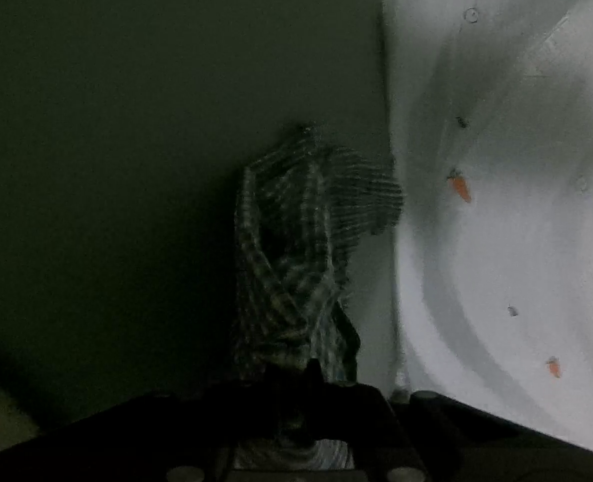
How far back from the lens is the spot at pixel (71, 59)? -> Depth: 215 mm.
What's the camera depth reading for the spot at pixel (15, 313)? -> About 206 mm from the camera.
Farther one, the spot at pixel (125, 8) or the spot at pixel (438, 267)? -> Probably the spot at pixel (438, 267).
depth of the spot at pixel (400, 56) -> It's 648 mm away.
